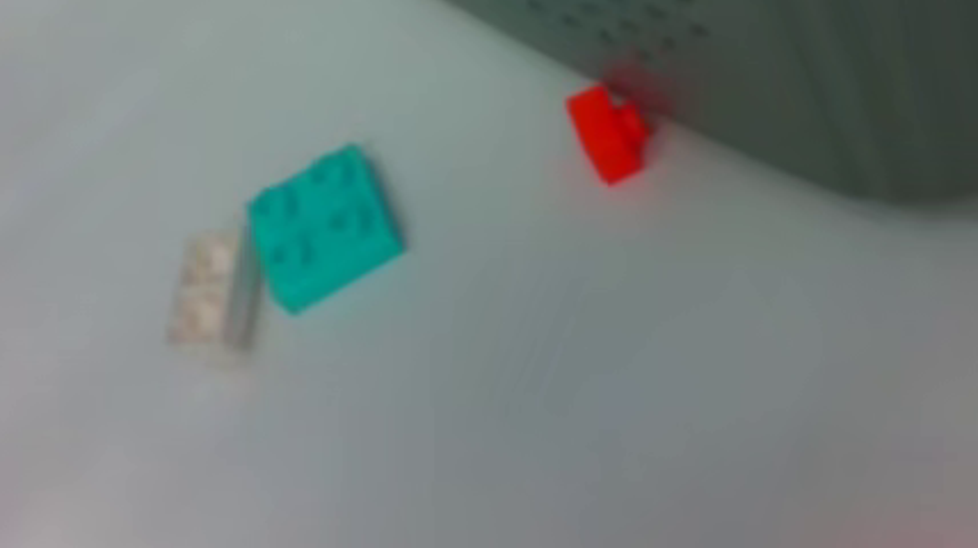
- Moving sideways at a steady speed, the teal studded plastic brick at (321, 229) would exit the picture quickest by heading which way, right or left?
- Left
- If a cloth were dragged sideways across the view toward the right, which would be the final one it met, the teal studded plastic brick at (321, 229) or the small red plastic block at (611, 129)?
- The small red plastic block
- Turn the image a quarter turn counterclockwise. Which of the small red plastic block at (611, 129) or the teal studded plastic brick at (321, 229) would then be further right?
- The teal studded plastic brick
